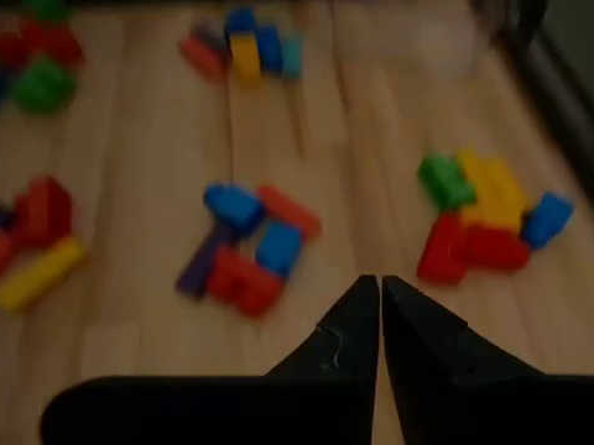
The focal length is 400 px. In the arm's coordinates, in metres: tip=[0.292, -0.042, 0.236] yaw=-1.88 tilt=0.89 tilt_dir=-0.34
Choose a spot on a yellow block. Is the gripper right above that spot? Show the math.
Yellow block: at (19, 291)
Where the gripper would land: (345, 404)
Error right in the picture: about -0.285 m
Error up in the picture: about 0.085 m
Picture right, in the arm's axes = (cos(yaw), sin(yaw)) = (cos(-1.88), sin(-1.88)) = (-0.304, -0.953)
Picture up, in the arm's axes = (-sin(yaw), cos(yaw)) = (0.953, -0.304)
Move = error right * picture right + error up * picture up = -0.285 * (-0.304, -0.953) + 0.085 * (0.953, -0.304) = (0.168, 0.246) m
New position = tip + move = (0.292, -0.042) + (0.168, 0.246) = (0.460, 0.204) m
Length of the move = sqrt(0.168^2 + 0.246^2) = 0.298 m
Lined up (within 0.02 m)? 0.298 >= 0.02, so no
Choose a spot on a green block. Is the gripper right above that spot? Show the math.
Green block: at (442, 177)
Where the gripper would land: (345, 404)
Error right in the picture: about 0.099 m
Error up in the picture: about 0.214 m
Picture right, in the arm's axes = (cos(yaw), sin(yaw)) = (cos(-1.88), sin(-1.88)) = (-0.304, -0.953)
Picture up, in the arm's axes = (-sin(yaw), cos(yaw)) = (0.953, -0.304)
Move = error right * picture right + error up * picture up = 0.099 * (-0.304, -0.953) + 0.214 * (0.953, -0.304) = (0.174, -0.159) m
New position = tip + move = (0.292, -0.042) + (0.174, -0.159) = (0.466, -0.201) m
Length of the move = sqrt(0.174^2 + (-0.159)^2) = 0.236 m
Lined up (within 0.02 m)? 0.236 >= 0.02, so no
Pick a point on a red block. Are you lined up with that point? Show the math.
Red block: at (442, 265)
Where the gripper would land: (345, 404)
Error right in the picture: about 0.088 m
Error up in the picture: about 0.116 m
Picture right, in the arm's axes = (cos(yaw), sin(yaw)) = (cos(-1.88), sin(-1.88)) = (-0.304, -0.953)
Picture up, in the arm's axes = (-sin(yaw), cos(yaw)) = (0.953, -0.304)
Move = error right * picture right + error up * picture up = 0.088 * (-0.304, -0.953) + 0.116 * (0.953, -0.304) = (0.084, -0.119) m
New position = tip + move = (0.292, -0.042) + (0.084, -0.119) = (0.376, -0.161) m
Length of the move = sqrt(0.084^2 + (-0.119)^2) = 0.146 m
Lined up (within 0.02 m)? 0.146 >= 0.02, so no
